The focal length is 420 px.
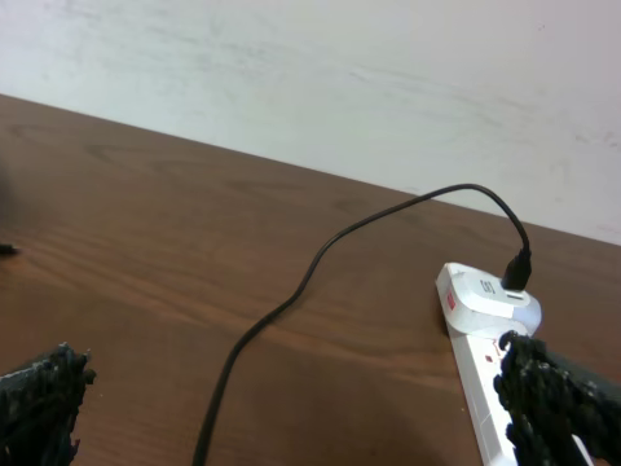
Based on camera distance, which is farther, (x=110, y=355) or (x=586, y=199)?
(x=586, y=199)

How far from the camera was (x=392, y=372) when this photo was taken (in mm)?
314

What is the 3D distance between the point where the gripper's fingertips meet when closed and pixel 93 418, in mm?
200

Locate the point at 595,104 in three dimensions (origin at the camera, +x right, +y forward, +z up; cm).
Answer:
(35.0, 53.7, 15.9)

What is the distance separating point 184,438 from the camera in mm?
239

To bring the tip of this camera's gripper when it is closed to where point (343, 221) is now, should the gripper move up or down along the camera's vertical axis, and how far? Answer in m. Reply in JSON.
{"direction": "up", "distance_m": 0.047}

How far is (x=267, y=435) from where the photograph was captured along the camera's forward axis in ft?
0.826

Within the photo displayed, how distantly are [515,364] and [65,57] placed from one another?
2.221 feet

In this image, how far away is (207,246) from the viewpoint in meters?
0.399

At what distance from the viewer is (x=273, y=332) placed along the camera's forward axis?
1.062 feet

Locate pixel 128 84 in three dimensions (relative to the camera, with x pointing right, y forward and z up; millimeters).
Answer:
(-260, 582, 212)

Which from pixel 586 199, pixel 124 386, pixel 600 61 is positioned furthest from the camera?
pixel 586 199

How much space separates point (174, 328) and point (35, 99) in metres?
0.516

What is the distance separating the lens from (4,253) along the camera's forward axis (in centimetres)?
33.2

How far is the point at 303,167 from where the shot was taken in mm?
620

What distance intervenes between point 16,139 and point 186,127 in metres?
0.220

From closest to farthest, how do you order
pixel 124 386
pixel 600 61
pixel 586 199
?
pixel 124 386 < pixel 600 61 < pixel 586 199

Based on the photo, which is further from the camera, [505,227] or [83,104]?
[83,104]

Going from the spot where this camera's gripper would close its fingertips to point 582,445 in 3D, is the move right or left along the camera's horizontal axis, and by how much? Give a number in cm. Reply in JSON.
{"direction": "right", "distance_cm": 5.4}

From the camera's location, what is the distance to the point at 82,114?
61.4 centimetres

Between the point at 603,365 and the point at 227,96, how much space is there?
1.718ft

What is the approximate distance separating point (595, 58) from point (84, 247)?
1.961ft

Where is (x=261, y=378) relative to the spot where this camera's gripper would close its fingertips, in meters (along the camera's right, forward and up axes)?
(-0.027, 0.191, -0.065)

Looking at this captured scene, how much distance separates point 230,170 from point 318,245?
18.6 cm

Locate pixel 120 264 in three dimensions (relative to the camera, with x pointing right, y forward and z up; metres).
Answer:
(-0.164, 0.352, -0.027)

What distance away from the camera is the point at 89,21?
542mm
